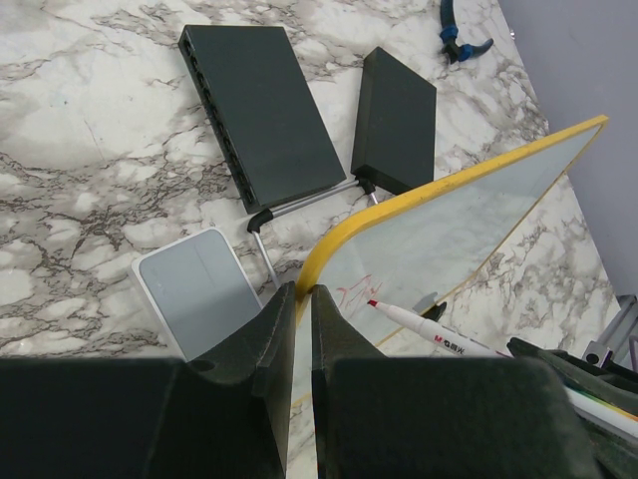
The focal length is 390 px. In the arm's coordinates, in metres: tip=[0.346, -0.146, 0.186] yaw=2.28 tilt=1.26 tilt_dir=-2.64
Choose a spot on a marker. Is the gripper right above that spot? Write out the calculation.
Marker: pixel (419, 323)
Where the gripper would land: (304, 293)
Gap right in the picture ≈ 0.075 m
Gap up in the picture ≈ -0.005 m
Picture right, in the arm's axes = (cos(yaw), sin(yaw)) = (cos(2.28), sin(2.28)) = (-0.651, 0.759)
Picture up, in the arm's axes = (-sin(yaw), cos(yaw)) = (-0.759, -0.651)
Move = gap right × picture right + gap up × picture up = 0.075 × (-0.651, 0.759) + (-0.005) × (-0.759, -0.651) = (-0.045, 0.060) m
Goal = tip + move = (0.346, -0.146) + (-0.045, 0.060) = (0.301, -0.086) m
Length of the move = √((-0.045)² + 0.060²) = 0.075 m
Lined up (within 0.02 m)? 0.075 ≥ 0.02, so no
